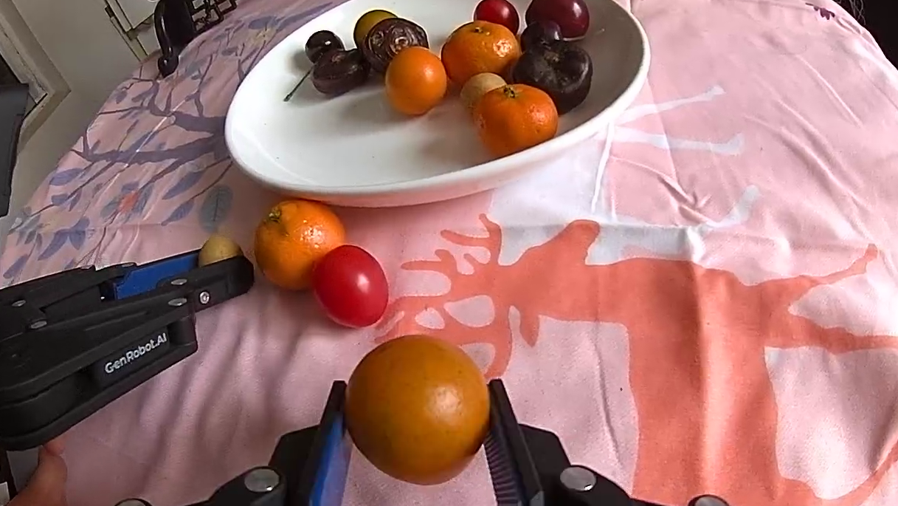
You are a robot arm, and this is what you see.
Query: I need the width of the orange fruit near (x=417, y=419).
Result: 3.6 centimeters
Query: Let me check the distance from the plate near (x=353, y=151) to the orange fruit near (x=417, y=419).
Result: 18.0 centimeters
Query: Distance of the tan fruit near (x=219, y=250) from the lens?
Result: 20.5 centimeters
